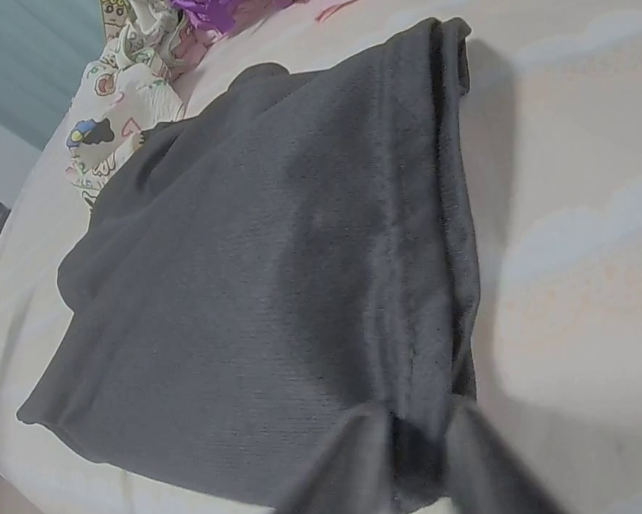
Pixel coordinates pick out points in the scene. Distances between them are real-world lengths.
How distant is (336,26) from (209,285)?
0.631 feet

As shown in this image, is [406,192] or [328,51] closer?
[406,192]

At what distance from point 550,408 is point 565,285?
0.03m

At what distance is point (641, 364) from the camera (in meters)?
0.07

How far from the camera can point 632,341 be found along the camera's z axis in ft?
0.23

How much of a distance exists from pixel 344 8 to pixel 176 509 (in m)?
0.30

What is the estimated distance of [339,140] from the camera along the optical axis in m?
0.11

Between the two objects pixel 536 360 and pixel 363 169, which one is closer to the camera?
pixel 536 360

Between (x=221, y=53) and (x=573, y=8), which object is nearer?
(x=573, y=8)

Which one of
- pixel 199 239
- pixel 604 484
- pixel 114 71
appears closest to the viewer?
pixel 604 484

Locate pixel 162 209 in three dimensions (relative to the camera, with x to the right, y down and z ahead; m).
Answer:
(-0.075, -0.021, 0.175)

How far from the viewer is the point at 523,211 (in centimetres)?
9.9

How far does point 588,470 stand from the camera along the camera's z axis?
0.07 m

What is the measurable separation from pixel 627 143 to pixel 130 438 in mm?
219

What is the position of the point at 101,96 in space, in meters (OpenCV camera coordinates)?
(-0.216, -0.144, 0.323)

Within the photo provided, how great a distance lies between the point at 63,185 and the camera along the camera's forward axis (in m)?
0.58

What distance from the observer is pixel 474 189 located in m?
0.11

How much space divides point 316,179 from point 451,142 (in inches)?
1.62

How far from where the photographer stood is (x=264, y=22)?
1.032ft

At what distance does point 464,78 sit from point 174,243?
0.14 m

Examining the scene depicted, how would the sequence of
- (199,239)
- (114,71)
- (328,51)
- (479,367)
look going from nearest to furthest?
(479,367), (199,239), (328,51), (114,71)

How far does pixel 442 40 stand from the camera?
10.7cm

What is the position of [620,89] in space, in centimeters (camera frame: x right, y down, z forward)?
(9.6, -5.4, 8.9)
